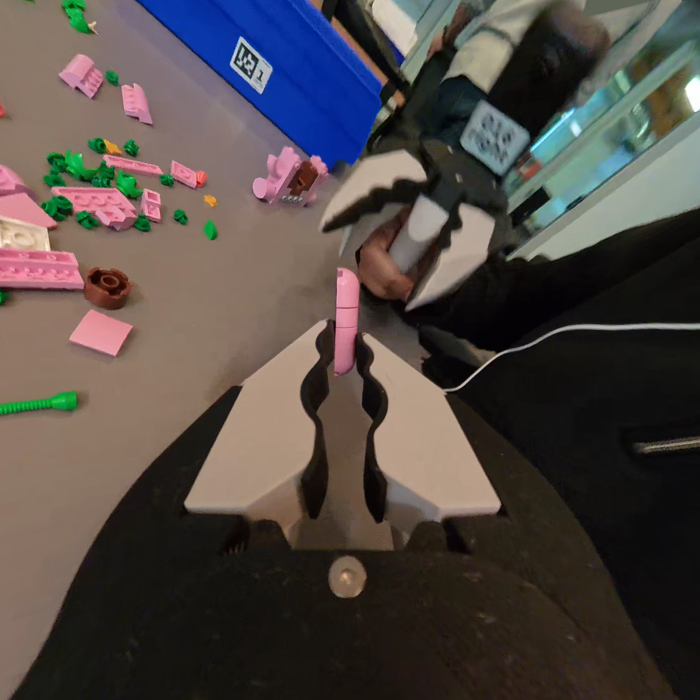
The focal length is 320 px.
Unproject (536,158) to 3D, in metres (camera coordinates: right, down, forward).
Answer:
(2.342, -2.387, 4.045)

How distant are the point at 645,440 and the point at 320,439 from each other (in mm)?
217

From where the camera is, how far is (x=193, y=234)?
210 mm

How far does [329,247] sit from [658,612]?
33.6 centimetres

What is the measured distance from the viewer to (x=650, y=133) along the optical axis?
3.041 meters

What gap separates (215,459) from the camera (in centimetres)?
7.3

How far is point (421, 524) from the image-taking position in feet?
0.194

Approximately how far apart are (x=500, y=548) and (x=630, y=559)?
18.4 centimetres

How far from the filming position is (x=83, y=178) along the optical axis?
0.576 ft

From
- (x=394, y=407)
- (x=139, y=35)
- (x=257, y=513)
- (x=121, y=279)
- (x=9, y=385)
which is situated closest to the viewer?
(x=257, y=513)

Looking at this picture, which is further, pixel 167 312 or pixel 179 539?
pixel 167 312

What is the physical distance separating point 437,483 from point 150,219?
0.691ft

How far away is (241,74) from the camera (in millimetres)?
376

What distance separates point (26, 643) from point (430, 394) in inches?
5.08

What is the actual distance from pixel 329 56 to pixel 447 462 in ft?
1.445

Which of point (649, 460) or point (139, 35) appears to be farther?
point (139, 35)

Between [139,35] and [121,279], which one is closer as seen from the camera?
[121,279]

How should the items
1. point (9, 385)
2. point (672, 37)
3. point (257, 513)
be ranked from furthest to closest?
point (672, 37) → point (9, 385) → point (257, 513)

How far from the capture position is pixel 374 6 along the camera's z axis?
183.1cm

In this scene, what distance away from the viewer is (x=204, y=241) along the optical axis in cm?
21.3

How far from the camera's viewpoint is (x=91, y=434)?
0.117m

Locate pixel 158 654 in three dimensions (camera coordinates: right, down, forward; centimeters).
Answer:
(-2.6, 4.1, 4.1)

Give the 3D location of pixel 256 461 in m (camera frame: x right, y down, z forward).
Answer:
(-0.022, 0.026, 0.073)
